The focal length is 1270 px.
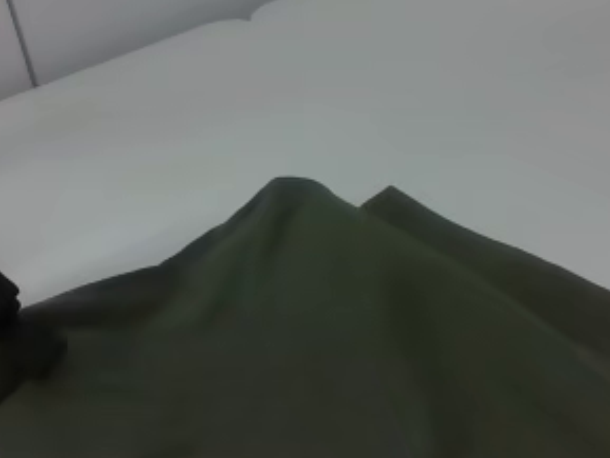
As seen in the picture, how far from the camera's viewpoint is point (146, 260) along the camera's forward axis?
63.5cm

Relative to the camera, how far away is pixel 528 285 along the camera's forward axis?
0.551 meters

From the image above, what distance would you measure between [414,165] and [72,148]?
22.7cm

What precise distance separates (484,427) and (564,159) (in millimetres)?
211

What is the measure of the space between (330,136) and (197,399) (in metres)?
0.244

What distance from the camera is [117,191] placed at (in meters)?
0.714

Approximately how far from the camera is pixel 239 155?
724 millimetres

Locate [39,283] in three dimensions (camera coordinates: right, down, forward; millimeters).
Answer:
(-133, 28, 637)

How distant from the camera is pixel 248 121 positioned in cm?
76.4

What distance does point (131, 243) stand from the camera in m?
0.655

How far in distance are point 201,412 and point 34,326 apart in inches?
3.81

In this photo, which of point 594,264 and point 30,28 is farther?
point 30,28

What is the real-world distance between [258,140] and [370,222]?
139 mm

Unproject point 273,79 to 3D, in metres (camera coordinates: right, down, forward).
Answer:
(-0.020, -0.096, 0.813)

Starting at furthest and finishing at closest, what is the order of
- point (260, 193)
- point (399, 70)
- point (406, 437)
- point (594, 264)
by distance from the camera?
point (399, 70) > point (260, 193) > point (594, 264) > point (406, 437)

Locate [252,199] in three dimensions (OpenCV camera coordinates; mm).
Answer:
(-27, -15, 662)

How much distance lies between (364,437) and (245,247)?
0.514ft

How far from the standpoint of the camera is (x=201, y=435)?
0.500 meters

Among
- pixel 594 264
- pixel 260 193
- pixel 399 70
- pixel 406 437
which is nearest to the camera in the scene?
pixel 406 437

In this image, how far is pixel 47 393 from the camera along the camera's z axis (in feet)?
1.782

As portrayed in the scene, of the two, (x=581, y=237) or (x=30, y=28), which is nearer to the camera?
(x=581, y=237)

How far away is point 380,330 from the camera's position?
0.539 meters
